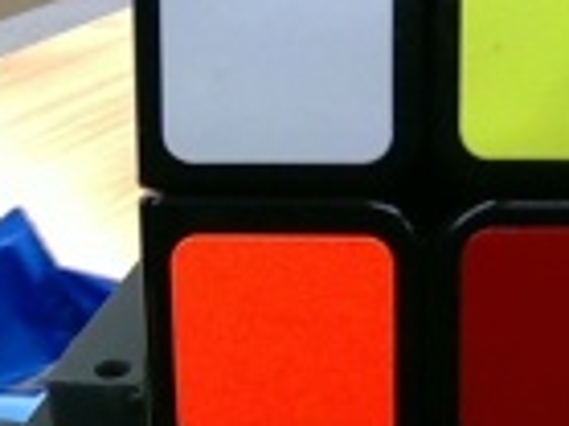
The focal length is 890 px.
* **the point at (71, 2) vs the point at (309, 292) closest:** The point at (309, 292)
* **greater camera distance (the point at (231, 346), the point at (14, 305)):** The point at (14, 305)
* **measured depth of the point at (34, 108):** 45.1cm
